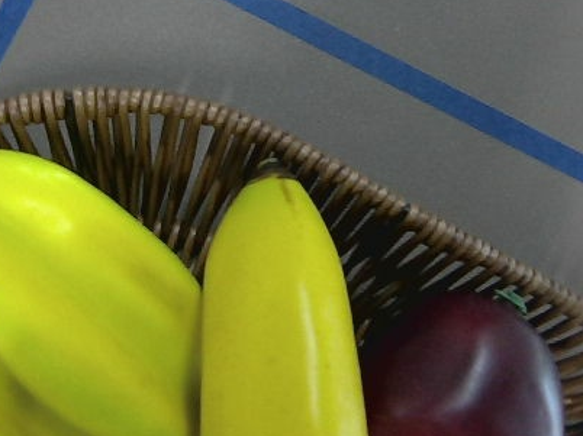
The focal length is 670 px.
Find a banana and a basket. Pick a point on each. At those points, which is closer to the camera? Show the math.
Banana: at (283, 407), depth: about 12.5 cm
Basket: at (170, 154), depth: about 19.2 cm
Compare the depths: 12.5 < 19.2
Closer to the camera: banana
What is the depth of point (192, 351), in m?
0.15
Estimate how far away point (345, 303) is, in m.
0.14
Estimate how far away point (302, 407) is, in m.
0.12
